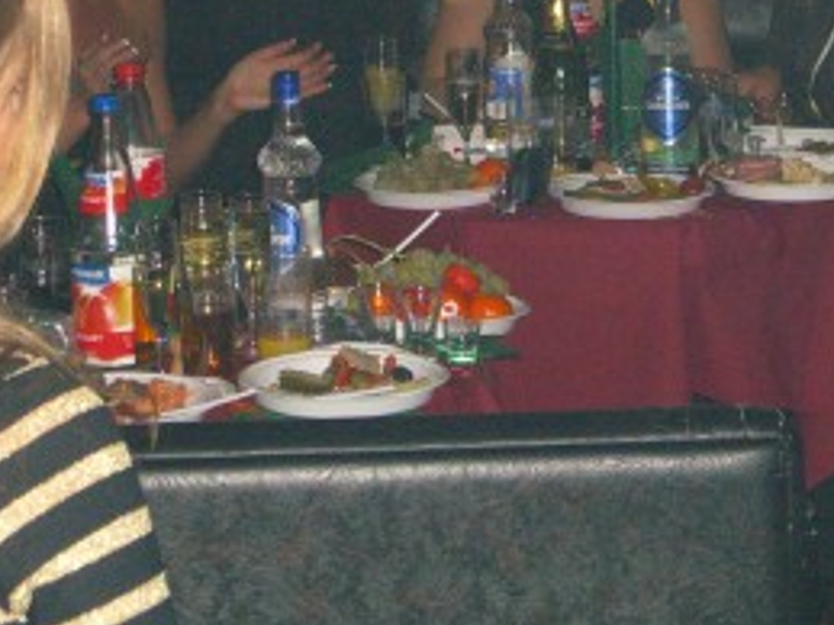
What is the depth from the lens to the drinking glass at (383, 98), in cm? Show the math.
Opposite edges: (380, 33), (393, 149)
Physical span across the line of sight: about 16.7 cm
Span in the image = sqrt((393 - 380)^2 + (149 - 33)^2) = 117 px
Focal length: about 3790 px
Distance = focal length * physical span / span in the image = 3790 * 16.7 / 117 = 541.0 cm
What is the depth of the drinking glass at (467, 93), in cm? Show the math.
Opposite edges: (465, 48), (465, 151)
Physical span across the line of sight: about 14.8 cm
Span in the image = 151 - 48 = 103 px
Distance = focal length * physical span / span in the image = 3790 * 14.8 / 103 = 544.6 cm
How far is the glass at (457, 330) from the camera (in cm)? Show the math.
Opposite edges: (456, 300), (458, 369)
Physical span across the line of sight: about 7.8 cm
Span in the image = sqrt((458 - 456)^2 + (369 - 300)^2) = 69 px
Distance = focal length * physical span / span in the image = 3790 * 7.8 / 69 = 428.4 cm
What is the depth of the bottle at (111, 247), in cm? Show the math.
Opposite edges: (97, 94), (109, 368)
Physical span across the line of sight: about 30.8 cm
Span in the image = sqrt((109 - 97)^2 + (368 - 94)^2) = 274 px
Distance = focal length * physical span / span in the image = 3790 * 30.8 / 274 = 426.0 cm
